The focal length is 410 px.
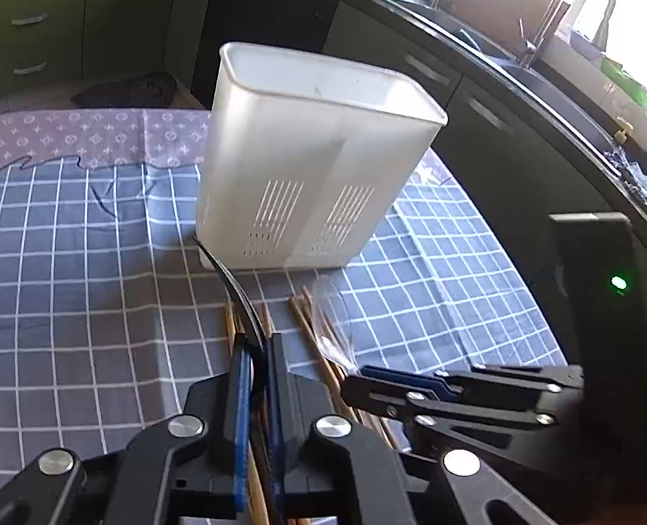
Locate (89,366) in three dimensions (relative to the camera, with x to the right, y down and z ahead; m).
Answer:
(-0.146, 0.068, 0.223)

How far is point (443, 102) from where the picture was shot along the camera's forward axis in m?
0.862

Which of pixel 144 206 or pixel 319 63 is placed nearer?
pixel 319 63

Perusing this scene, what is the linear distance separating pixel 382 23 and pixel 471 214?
63.8 centimetres

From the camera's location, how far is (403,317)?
0.346m

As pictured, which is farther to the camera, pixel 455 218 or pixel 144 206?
pixel 455 218

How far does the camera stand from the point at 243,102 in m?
0.194

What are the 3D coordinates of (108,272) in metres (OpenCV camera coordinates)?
(-0.155, 0.008, 0.270)

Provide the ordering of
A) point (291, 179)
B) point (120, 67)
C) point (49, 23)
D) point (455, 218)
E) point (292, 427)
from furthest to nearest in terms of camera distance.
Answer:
point (120, 67), point (49, 23), point (455, 218), point (291, 179), point (292, 427)

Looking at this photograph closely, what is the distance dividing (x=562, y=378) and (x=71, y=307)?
306 millimetres

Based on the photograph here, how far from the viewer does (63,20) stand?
3.738 ft

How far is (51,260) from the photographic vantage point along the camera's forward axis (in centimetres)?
25.5

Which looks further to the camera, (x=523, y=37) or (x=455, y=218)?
(x=523, y=37)

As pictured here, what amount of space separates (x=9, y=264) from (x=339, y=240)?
0.842 feet

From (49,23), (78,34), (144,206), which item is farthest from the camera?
(78,34)

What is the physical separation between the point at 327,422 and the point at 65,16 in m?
1.731

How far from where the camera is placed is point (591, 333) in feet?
0.385

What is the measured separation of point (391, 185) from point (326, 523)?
0.748ft

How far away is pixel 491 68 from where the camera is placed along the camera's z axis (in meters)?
0.786

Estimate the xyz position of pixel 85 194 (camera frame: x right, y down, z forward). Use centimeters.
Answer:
(-20.1, -5.7, 30.3)

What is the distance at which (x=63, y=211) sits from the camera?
285 mm

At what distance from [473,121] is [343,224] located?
672mm

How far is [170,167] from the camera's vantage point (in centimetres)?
35.8
